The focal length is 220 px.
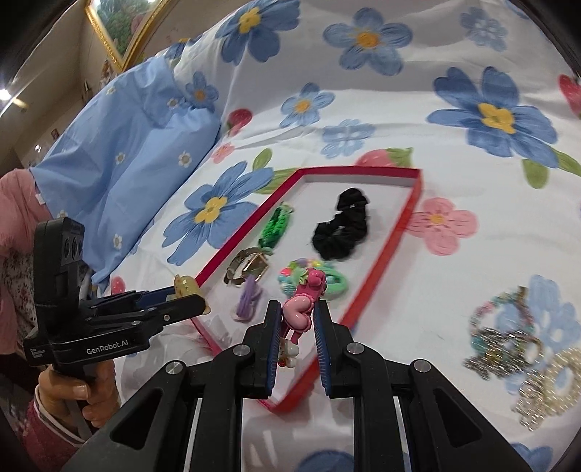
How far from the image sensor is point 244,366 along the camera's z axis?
0.073 m

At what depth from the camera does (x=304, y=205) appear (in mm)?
326

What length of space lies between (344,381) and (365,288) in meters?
0.112

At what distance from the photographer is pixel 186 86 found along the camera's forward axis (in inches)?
22.28

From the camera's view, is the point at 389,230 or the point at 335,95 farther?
the point at 335,95

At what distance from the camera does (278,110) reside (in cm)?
49.7

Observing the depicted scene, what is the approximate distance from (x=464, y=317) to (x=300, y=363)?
14.2 centimetres

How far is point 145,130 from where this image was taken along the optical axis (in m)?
0.599

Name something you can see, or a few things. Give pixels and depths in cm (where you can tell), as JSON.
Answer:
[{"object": "pink heart clip", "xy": [303, 309], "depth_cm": 12.4}, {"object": "loose bracelets", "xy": [508, 334]}]

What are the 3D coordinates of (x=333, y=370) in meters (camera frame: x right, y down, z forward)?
(0.014, 0.044, 0.072)

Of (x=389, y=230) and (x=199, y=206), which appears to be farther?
(x=199, y=206)

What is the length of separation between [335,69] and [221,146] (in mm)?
395

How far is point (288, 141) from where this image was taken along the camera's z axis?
454mm

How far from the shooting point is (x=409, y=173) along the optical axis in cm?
23.8

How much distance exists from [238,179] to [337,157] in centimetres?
21.8

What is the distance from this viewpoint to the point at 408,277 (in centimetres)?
18.3

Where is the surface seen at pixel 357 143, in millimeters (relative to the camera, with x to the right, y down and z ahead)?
(113, -191, 360)

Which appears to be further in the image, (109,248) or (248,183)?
(109,248)
